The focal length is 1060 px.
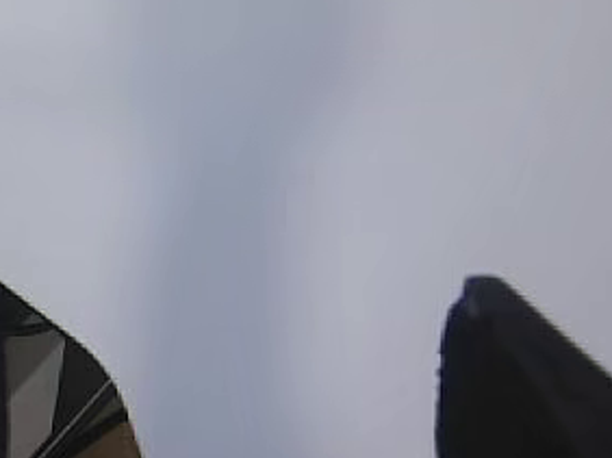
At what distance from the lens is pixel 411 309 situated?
0.345m

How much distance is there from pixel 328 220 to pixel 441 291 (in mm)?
42

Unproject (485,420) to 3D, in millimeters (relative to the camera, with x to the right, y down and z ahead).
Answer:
(17, 18, 107)

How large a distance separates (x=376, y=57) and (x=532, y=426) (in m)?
0.243

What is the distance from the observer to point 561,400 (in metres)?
0.094

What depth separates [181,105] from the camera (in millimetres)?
327

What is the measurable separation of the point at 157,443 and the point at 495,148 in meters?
0.142

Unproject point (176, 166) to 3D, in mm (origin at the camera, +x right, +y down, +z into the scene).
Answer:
(-40, -19, 331)

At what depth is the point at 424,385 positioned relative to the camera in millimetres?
350

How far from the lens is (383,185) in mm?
336

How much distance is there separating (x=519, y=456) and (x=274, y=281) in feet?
0.799

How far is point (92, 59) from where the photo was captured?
1.057 feet

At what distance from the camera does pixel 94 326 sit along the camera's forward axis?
340 millimetres

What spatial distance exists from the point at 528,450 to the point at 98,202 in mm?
251

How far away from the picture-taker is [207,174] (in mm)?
332

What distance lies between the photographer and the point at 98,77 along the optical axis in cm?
32.3

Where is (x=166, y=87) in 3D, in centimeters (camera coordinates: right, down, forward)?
(-4.3, -4.3, 32.6)

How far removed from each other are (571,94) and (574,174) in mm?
25
